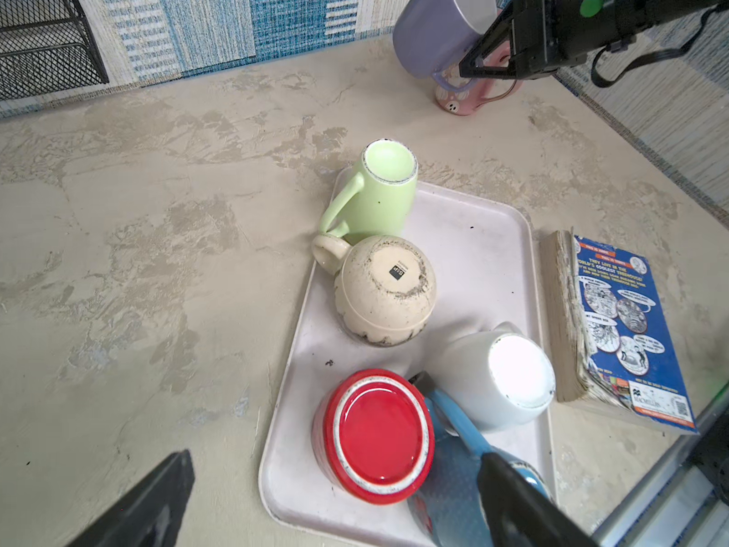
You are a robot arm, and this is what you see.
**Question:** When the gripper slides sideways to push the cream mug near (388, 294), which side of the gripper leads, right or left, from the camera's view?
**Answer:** Right.

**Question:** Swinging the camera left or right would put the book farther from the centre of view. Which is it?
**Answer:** Left.

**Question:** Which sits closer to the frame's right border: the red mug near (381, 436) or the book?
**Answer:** The book.

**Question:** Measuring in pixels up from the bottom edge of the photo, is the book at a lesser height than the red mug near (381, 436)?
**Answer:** No.

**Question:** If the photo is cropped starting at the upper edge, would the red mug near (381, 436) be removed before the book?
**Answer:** No.

